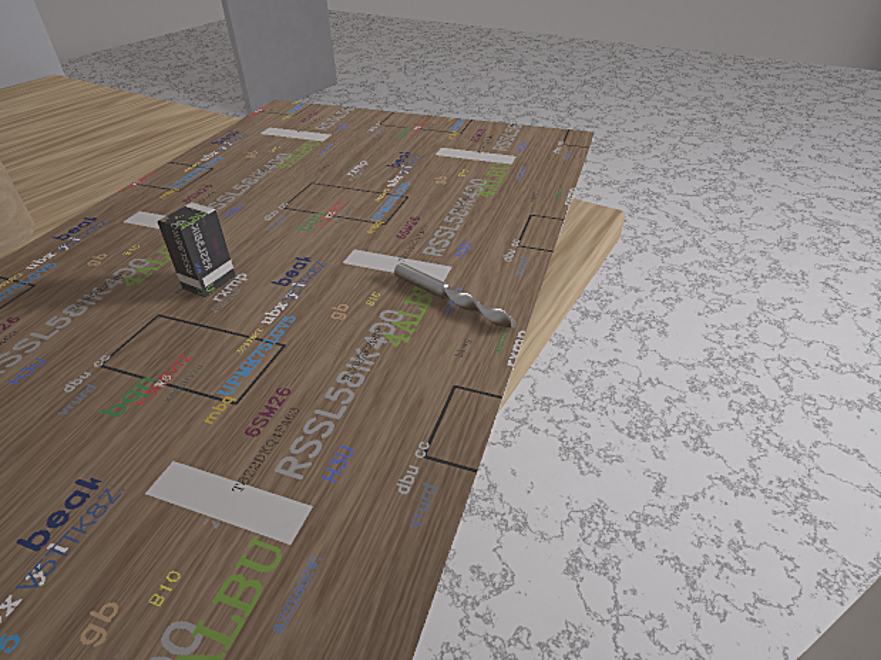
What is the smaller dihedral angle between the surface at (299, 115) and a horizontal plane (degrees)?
0 deg

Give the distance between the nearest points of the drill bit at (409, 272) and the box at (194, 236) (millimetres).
110 millimetres

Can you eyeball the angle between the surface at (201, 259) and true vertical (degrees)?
0 deg

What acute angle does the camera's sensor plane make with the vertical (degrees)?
40 deg

